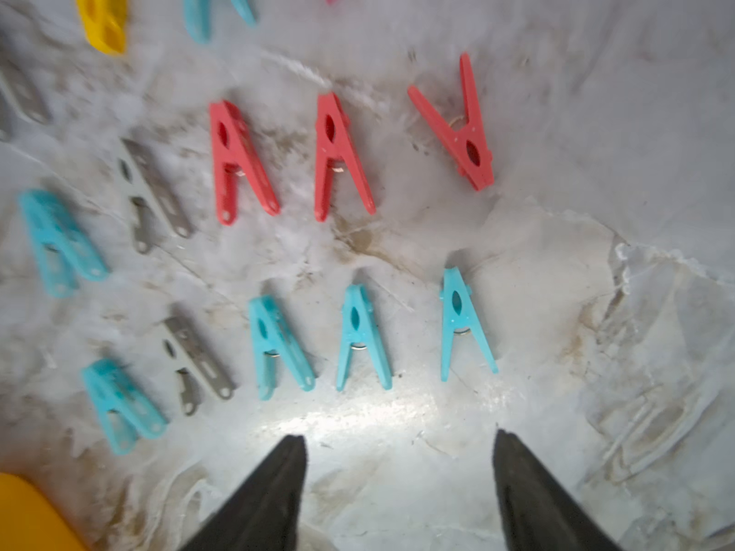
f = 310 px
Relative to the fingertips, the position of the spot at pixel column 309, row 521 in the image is lower.
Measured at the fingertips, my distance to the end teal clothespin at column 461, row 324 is 7 cm.
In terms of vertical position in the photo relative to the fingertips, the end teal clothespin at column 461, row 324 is further up.
